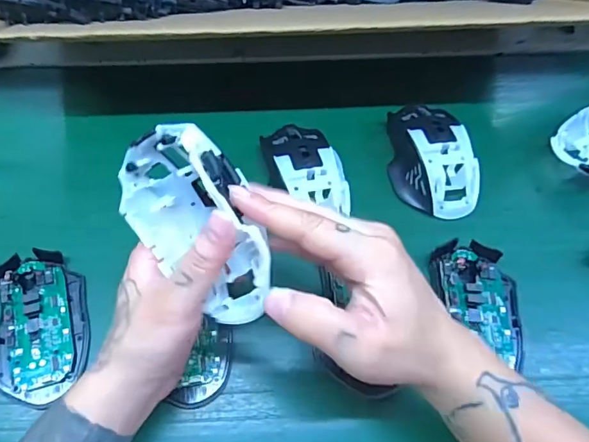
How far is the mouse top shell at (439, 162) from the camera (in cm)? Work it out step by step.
Opposite edges: (438, 108), (438, 219)
Actual span: about 9.8 cm
Apparent span = 219 - 108 = 111 px
Focal length: about 450 px
Distance from the camera = focal length * actual span / apparent span = 450 * 9.8 / 111 = 39.7 cm
